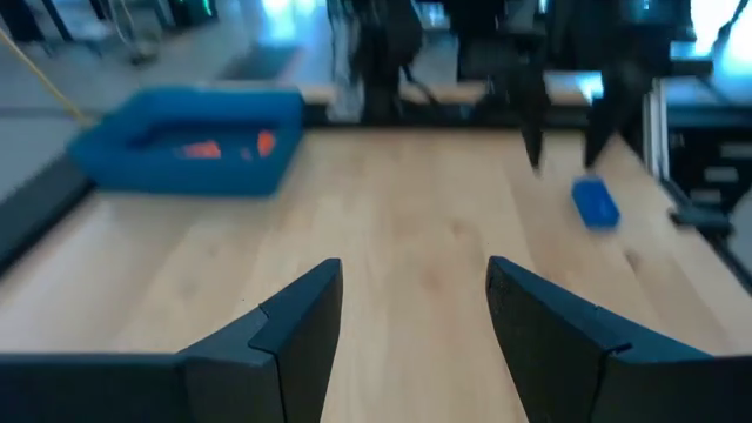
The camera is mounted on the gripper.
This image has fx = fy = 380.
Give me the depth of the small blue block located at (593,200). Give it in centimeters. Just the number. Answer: 41.8
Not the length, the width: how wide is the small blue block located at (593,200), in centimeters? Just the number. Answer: 3.7
